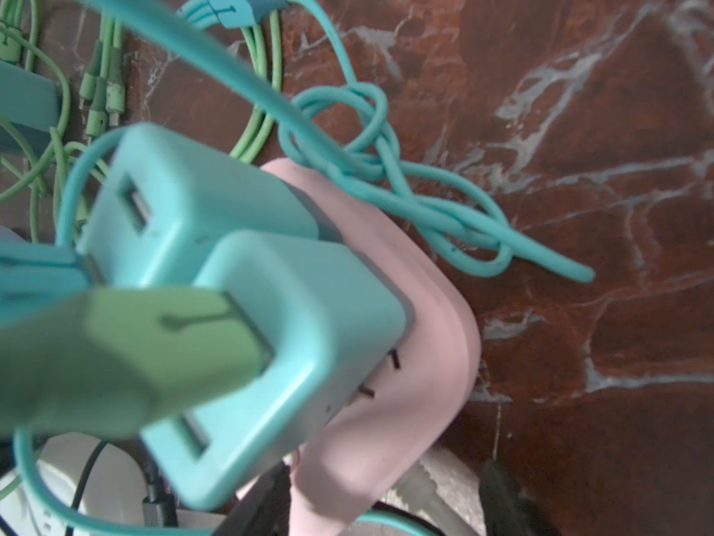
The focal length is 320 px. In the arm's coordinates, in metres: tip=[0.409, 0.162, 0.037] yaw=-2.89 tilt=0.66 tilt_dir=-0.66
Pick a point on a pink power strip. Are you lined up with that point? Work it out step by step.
Pink power strip: at (372, 442)
Going straight down, the gripper lands at: (377, 474)
Gap right in the image ≈ 0.002 m
Gap up in the image ≈ 0.011 m
Image right, in the arm's axes = (cos(yaw), sin(yaw)) = (cos(-2.89), sin(-2.89)) = (-0.969, -0.249)
Image up, in the arm's axes = (-sin(yaw), cos(yaw)) = (0.249, -0.969)
Move = gap right × image right + gap up × image up = 0.002 × (-0.969, -0.249) + 0.011 × (0.249, -0.969) = (0.001, -0.011) m
New position = tip + move = (0.409, 0.162) + (0.001, -0.011) = (0.410, 0.151) m
Distance to move = √(0.001² + (-0.011)²) = 0.011 m
Lined up (within 0.02 m)? 0.011 < 0.02, so yes
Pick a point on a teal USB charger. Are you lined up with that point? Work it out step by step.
Teal USB charger: at (180, 195)
Going straight down, the gripper lands at: (377, 474)
Gap right in the image ≈ -0.010 m
Gap up in the image ≈ 0.064 m
Image right, in the arm's axes = (cos(yaw), sin(yaw)) = (cos(-2.89), sin(-2.89)) = (-0.969, -0.249)
Image up, in the arm's axes = (-sin(yaw), cos(yaw)) = (0.249, -0.969)
Move = gap right × image right + gap up × image up = -0.010 × (-0.969, -0.249) + 0.064 × (0.249, -0.969) = (0.026, -0.060) m
New position = tip + move = (0.409, 0.162) + (0.026, -0.060) = (0.435, 0.102) m
Distance to move = √(0.026² + (-0.060)²) = 0.065 m
Lined up (within 0.02 m)? 0.065 ≥ 0.02, so no
